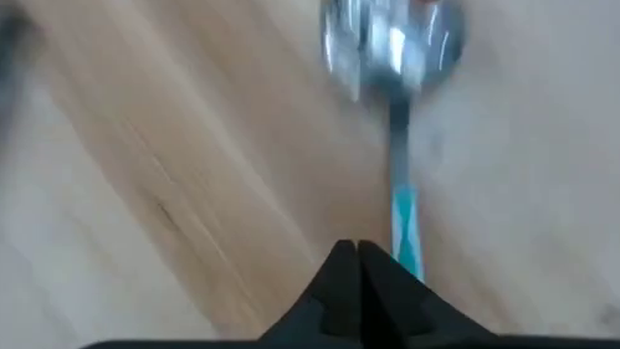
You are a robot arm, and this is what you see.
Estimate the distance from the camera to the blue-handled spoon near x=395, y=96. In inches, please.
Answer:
5.0
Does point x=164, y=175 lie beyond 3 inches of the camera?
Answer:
yes
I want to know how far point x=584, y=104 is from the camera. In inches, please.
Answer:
4.7
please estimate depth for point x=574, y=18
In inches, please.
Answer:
4.8
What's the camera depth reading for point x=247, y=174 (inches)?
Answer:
5.3
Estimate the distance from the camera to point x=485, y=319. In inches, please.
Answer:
4.7
